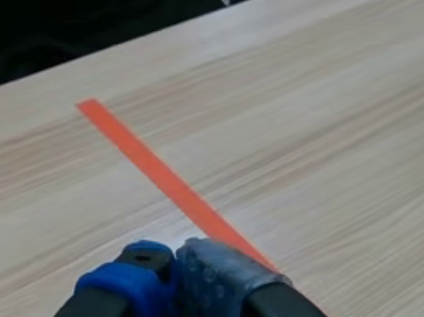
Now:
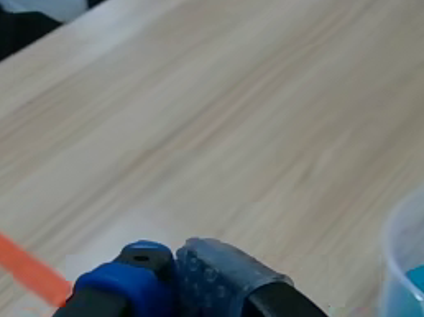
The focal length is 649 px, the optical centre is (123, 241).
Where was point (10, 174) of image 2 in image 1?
[187, 123]
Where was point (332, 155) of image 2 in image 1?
out of view
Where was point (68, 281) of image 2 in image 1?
[232, 227]
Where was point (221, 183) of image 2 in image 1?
[379, 176]
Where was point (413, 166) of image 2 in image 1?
out of view
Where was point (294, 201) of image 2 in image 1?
out of view
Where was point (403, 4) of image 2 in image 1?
out of view
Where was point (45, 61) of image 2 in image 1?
[226, 29]
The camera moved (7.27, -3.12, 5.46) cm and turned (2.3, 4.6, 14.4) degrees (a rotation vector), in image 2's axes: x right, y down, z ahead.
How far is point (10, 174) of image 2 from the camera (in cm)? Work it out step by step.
In image 1: (187, 123)
Lens distortion: small
With the camera's turn undone = (187, 123) rotated by (-2.3, -4.6, -14.4) degrees = (107, 144)
Parallax in x = 107 − 10 = 97 px
Pixels from centre = 107 − 123 = -16 px
Depth = (focal length × move right − pixels from centre × move ahead) ÷ parallax = (649 × 7.27 − (-16) × 5.46) ÷ 97 = (4718.23 − (-87.36)) ÷ 97 = 4805.59 ÷ 97 = 49.5 cm
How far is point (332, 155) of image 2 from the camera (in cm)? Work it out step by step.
In image 1: out of view, so can't triangulate
Depth ≈ 46.9 cm
